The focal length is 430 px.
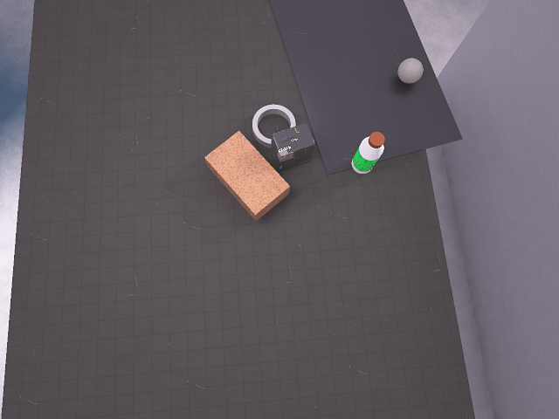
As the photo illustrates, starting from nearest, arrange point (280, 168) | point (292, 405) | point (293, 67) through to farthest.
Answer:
point (292, 405) < point (280, 168) < point (293, 67)

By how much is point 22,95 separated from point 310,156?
1336mm

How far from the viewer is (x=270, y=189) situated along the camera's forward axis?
0.887 m

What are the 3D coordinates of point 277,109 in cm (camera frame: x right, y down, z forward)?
(-0.5, -22.9, 97.4)

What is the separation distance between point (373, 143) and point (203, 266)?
430 mm

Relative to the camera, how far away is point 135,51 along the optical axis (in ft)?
3.372

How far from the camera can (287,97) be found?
1008 millimetres

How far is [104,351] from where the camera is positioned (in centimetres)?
84.9

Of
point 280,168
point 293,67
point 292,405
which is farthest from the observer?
point 293,67

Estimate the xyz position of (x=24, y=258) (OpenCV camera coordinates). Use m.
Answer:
(-0.536, 0.104, 0.892)

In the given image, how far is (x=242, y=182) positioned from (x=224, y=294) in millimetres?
236

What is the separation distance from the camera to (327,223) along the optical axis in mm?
930

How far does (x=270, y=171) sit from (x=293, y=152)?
6.5 cm

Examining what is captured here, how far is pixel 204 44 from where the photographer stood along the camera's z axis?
1.039m

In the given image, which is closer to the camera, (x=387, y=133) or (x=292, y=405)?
(x=292, y=405)

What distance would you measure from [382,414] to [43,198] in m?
0.838

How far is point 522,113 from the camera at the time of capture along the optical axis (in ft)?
3.753

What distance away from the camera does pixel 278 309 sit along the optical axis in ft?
2.886

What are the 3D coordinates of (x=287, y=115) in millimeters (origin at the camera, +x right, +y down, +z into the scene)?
(19, -214, 969)

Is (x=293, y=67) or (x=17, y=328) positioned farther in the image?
(x=293, y=67)

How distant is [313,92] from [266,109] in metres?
0.126

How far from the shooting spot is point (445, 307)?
0.891 meters

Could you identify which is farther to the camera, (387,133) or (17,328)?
(387,133)
